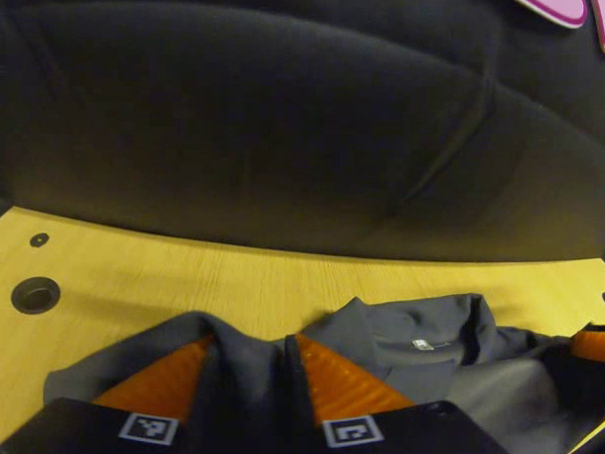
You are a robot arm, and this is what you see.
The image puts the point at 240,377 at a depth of 12.4 cm.
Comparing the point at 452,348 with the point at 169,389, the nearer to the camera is the point at 169,389.
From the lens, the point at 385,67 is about 16.2 cm away.
